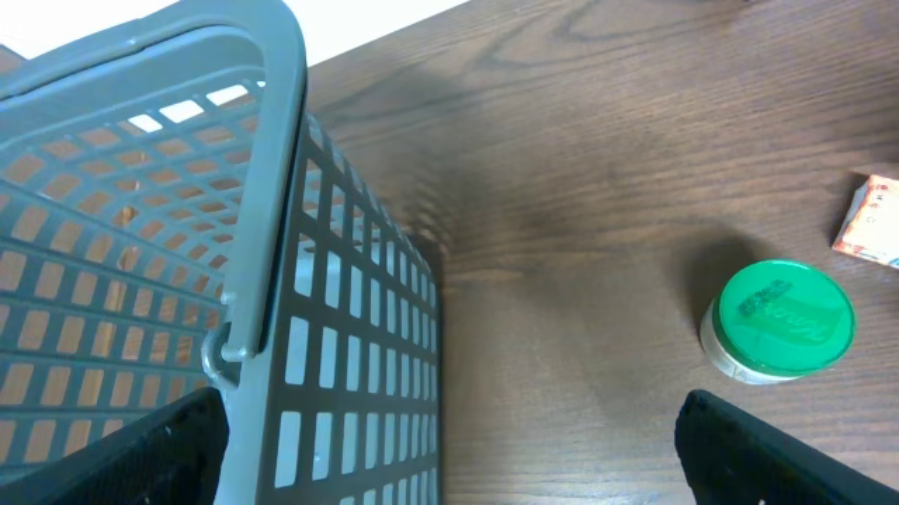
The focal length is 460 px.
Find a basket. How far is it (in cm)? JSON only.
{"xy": [214, 265], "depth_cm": 44.0}
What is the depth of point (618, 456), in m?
0.335
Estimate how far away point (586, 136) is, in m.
0.428
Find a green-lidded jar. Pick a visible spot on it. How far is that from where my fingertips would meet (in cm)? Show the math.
Where the fingertips would meet: at (448, 414), depth: about 9.5 cm
Green-lidded jar: at (778, 321), depth: about 25.5 cm
Ahead = object depth - fingertip depth = 25.5 - 9.5 = 16.0 cm
Right of the fingertips: about 18.5 cm
Down from the fingertips: about 0.5 cm
Straight-line distance = sqrt(ahead^2 + right^2 + down^2) = sqrt(16.0^2 + 18.5^2 + 0.5^2) = 24.5 cm
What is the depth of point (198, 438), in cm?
8.6
